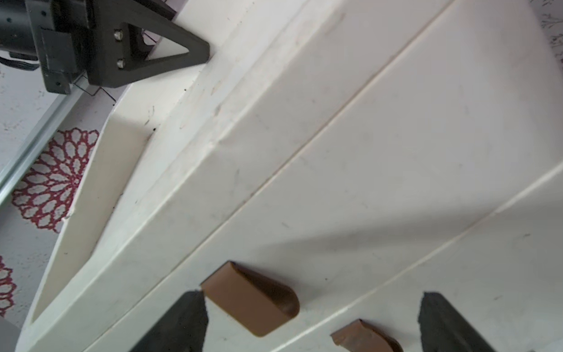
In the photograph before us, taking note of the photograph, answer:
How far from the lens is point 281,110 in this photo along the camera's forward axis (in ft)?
0.264

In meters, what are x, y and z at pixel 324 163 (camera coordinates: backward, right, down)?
(-0.093, 0.014, -0.004)

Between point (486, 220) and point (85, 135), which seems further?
point (85, 135)

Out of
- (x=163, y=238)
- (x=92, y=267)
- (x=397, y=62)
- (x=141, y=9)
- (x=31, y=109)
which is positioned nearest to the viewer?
(x=397, y=62)

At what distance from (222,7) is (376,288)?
0.215 m

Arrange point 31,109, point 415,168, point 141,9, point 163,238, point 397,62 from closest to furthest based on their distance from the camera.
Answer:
1. point 397,62
2. point 415,168
3. point 163,238
4. point 141,9
5. point 31,109

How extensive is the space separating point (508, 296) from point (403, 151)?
0.110m

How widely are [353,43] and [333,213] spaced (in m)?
0.059

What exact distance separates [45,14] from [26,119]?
1.801 ft

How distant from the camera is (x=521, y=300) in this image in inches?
5.83

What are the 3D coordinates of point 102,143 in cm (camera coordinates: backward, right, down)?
(-28.2, -15.4, -2.8)

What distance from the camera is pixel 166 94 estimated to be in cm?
28.6

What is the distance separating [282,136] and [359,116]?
0.074 feet

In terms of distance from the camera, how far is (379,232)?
11.5 centimetres

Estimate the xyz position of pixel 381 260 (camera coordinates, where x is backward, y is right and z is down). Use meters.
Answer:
(-0.127, 0.042, 0.032)

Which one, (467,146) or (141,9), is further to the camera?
(141,9)

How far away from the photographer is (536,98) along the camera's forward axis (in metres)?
0.079

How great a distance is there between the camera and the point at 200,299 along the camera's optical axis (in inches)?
3.92

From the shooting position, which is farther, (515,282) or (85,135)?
(85,135)

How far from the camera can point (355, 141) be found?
0.087m

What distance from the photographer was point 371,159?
0.092m

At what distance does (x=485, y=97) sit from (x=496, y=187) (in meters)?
0.033

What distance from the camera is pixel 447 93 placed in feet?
0.248
